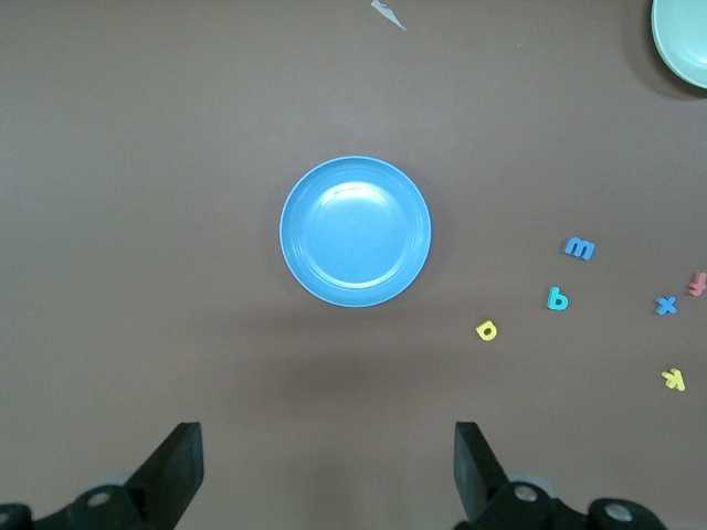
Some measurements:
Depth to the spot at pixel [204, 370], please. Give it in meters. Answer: 0.612 m.
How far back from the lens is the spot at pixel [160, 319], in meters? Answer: 0.602 m.
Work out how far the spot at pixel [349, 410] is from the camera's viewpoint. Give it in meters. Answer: 0.619 m.
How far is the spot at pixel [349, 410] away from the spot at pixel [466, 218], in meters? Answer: 0.319 m.
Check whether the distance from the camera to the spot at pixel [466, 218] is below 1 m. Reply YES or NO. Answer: YES.
